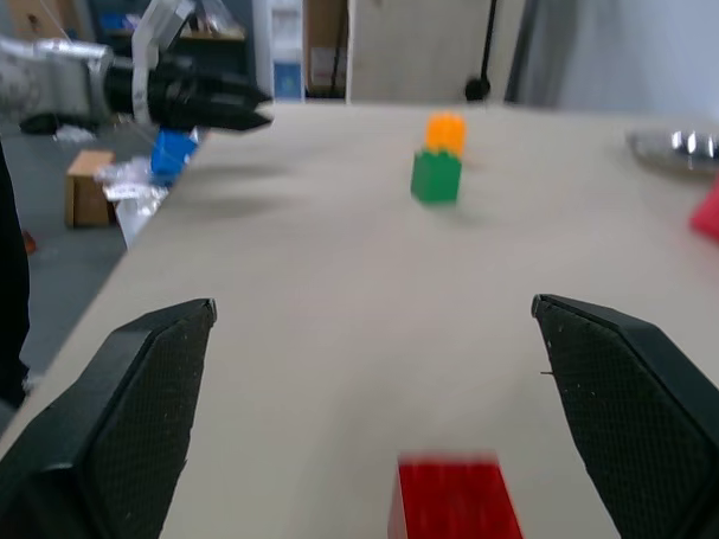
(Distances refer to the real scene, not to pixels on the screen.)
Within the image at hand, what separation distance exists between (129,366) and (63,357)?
20.1cm

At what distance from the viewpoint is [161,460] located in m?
0.072

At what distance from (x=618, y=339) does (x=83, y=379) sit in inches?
3.20

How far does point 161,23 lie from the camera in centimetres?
38.4

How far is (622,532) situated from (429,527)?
6.5 centimetres

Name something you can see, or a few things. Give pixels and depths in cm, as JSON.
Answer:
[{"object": "red cube", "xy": [457, 512], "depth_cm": 12.9}]

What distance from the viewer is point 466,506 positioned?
13.1cm

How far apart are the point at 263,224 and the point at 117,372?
30.5cm

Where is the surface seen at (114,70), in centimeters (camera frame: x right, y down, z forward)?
(-20.5, -16.6, 38.6)

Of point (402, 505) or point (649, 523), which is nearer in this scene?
point (649, 523)

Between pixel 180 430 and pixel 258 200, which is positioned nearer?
pixel 180 430

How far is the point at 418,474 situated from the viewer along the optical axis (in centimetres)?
14.0

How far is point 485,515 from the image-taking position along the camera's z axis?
12.9 centimetres

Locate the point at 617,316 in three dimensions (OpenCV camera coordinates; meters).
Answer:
(0.045, 0.008, 0.082)

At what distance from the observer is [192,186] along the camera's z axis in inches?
16.24

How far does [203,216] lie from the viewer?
0.368 metres

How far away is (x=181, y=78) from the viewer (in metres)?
0.399

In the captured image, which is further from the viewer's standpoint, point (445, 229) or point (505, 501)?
point (445, 229)
